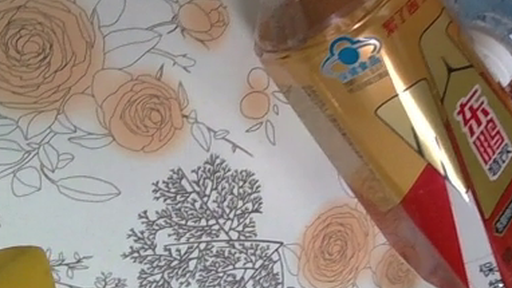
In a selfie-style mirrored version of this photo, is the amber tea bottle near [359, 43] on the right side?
no
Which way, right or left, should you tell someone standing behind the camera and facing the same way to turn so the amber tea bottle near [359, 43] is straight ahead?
right
